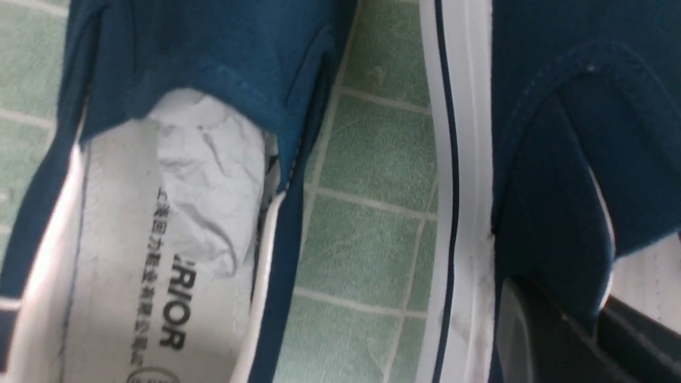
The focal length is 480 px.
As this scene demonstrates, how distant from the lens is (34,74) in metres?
0.170

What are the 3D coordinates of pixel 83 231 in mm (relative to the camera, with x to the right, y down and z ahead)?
(-83, 11, 156)

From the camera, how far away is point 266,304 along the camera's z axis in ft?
0.425

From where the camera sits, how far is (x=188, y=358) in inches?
6.34

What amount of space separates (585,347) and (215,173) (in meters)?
0.112

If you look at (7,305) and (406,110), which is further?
(406,110)

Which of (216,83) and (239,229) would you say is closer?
(216,83)

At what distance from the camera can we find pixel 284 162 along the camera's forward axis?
120 millimetres

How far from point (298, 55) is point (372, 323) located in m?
0.115

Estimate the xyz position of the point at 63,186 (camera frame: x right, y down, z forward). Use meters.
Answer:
(-0.069, -0.002, 0.120)

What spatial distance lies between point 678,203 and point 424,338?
0.119 meters

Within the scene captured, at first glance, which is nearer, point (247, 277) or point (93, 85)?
point (93, 85)

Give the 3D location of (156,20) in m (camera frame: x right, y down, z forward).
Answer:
(-0.039, -0.037, 0.102)

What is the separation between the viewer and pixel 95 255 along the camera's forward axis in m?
0.157

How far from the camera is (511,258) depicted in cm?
11.9

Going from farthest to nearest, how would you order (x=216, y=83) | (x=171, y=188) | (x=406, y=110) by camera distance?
(x=406, y=110), (x=171, y=188), (x=216, y=83)

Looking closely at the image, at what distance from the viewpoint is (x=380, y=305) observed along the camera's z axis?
19.0cm

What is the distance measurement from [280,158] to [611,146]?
0.072 m

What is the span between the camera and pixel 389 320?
0.627 feet

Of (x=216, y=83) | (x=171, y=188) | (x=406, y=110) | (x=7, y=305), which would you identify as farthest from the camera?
(x=406, y=110)

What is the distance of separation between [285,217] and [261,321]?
0.093ft

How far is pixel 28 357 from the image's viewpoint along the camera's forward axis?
0.118 meters

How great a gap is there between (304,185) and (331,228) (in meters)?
0.019
